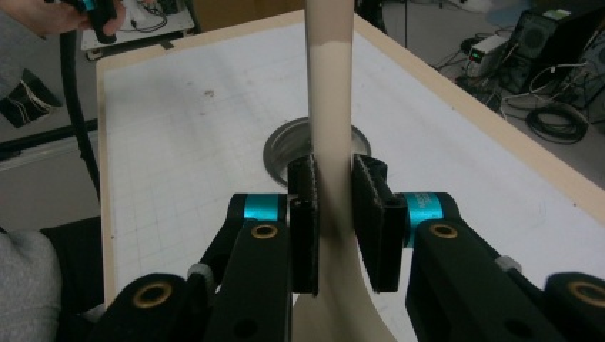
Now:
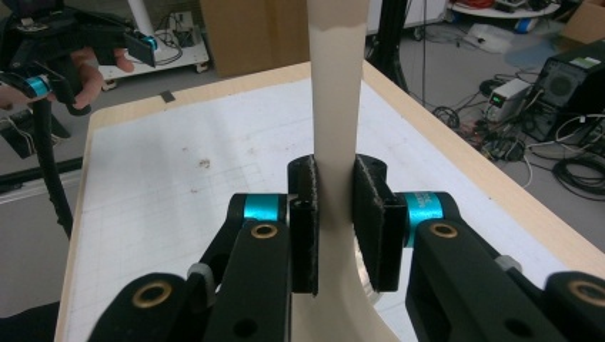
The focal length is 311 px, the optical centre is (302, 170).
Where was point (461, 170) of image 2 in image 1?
[430, 89]
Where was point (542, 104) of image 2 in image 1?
[517, 57]
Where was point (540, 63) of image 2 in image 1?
[516, 18]
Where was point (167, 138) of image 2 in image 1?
[172, 76]
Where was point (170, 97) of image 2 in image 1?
[169, 45]
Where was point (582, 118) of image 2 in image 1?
[553, 69]
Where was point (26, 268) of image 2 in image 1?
[37, 225]
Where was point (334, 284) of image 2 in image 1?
moved
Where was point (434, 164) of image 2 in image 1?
[407, 86]
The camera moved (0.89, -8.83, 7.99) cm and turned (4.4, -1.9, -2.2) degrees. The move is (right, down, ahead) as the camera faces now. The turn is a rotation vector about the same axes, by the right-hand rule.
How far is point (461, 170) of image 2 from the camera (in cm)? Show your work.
Match in image 1: (430, 89)
Lens distortion: small
Corrected for the turn = (430, 89) rotated by (-4.4, 1.9, 2.2) degrees = (443, 118)
Parallax in y = 118 - 170 = -52 px
Pixels from centre = 118 - 170 = -52 px
Depth = (focal length * move down - pixels from centre * move ahead) / parallax = (311 * (-8.83) - (-52) * 7.99) / (-52) = (-2746.13 - (-415.48)) / (-52) = -2330.65 / (-52) = 44.8 cm
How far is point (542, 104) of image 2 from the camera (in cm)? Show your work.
Match in image 1: (517, 57)
Lens distortion: small
Corrected for the turn = (517, 57) rotated by (-4.4, 1.9, 2.2) degrees = (531, 89)
Parallax in y = 89 - 104 = -15 px
Pixels from centre = 89 - 170 = -81 px
Depth = (focal length * move down - pixels from centre * move ahead) / parallax = (311 * (-8.83) - (-81) * 7.99) / (-15) = (-2746.13 - (-647.19)) / (-15) = -2098.94 / (-15) = 139.9 cm
